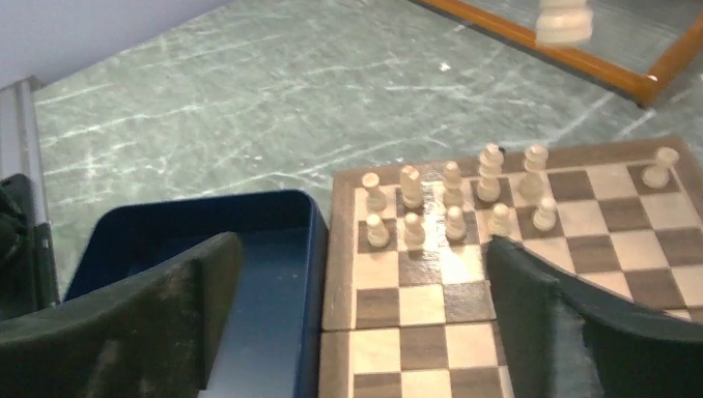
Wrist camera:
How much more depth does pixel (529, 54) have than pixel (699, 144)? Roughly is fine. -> Close to 11 cm.
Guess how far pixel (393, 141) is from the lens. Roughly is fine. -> Its depth is about 44 cm.
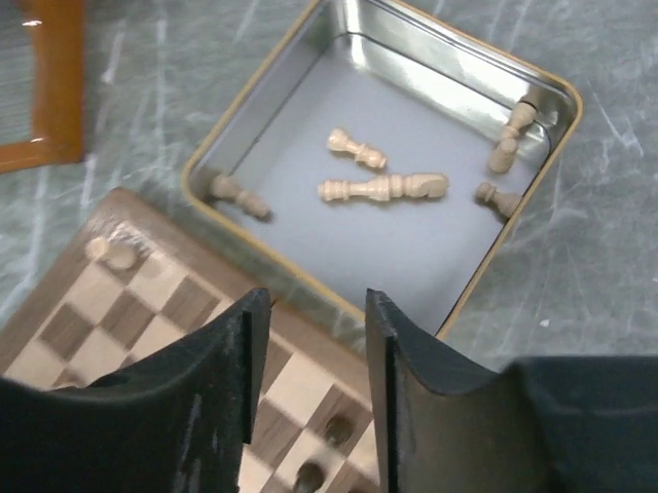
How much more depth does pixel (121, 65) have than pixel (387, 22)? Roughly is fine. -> Close to 6 cm.
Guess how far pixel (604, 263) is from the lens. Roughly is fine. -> Its depth is about 29 cm.
